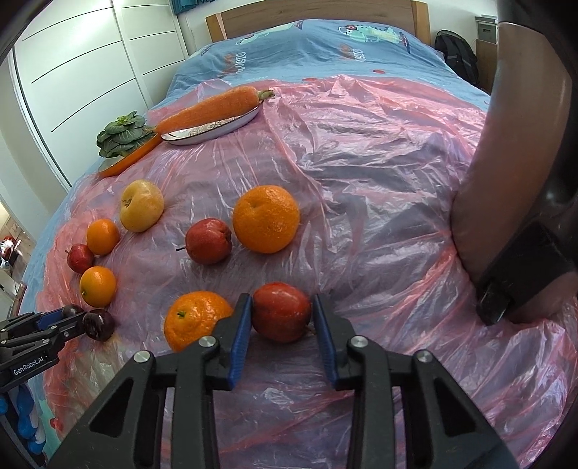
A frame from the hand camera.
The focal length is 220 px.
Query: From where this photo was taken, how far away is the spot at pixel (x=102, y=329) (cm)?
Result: around 12.0 cm
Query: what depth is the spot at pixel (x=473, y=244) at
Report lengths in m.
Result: around 0.106 m
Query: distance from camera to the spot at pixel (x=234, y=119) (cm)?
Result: around 28.6 cm
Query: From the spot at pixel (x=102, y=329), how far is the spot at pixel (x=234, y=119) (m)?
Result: around 0.306 m
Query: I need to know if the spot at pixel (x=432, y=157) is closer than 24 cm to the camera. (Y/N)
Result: Y
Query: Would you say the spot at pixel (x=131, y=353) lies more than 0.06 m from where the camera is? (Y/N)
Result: Y
